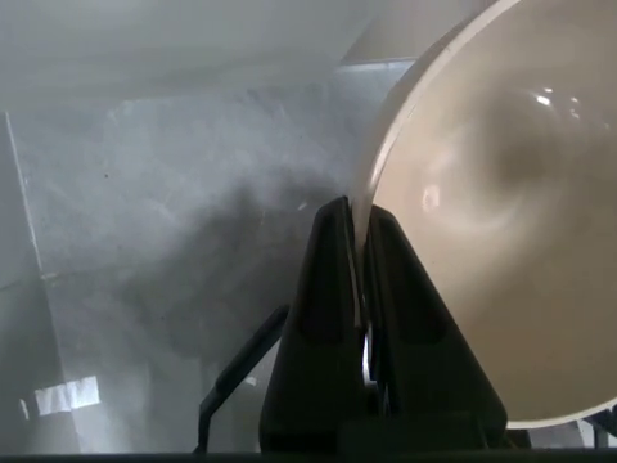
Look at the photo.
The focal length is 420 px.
Compared with point (174, 434), is point (532, 349) farther from the camera?
1. Yes
2. No
2
Point (215, 162) or point (558, 302), which one's closer?
1. point (215, 162)
2. point (558, 302)
2
Find which of point (28, 206) and point (531, 385) lies farther from the camera.
1. point (531, 385)
2. point (28, 206)
2
How far does the camera sit from point (167, 391)?
1. 134.3 cm
2. 65.7 cm
3. 561.5 cm
4. 274.6 cm
2
